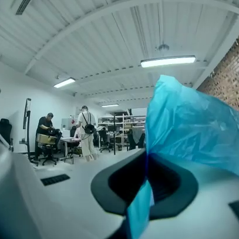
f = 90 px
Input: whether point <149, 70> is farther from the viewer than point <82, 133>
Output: No.
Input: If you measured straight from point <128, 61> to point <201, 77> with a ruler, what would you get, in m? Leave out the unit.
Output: 2.22
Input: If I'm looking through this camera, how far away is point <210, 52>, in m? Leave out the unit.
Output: 0.98
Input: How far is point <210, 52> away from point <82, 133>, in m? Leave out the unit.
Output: 3.92
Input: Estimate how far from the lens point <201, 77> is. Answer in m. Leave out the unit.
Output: 1.68
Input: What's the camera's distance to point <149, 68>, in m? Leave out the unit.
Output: 2.10
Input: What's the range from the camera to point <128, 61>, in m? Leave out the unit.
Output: 2.06
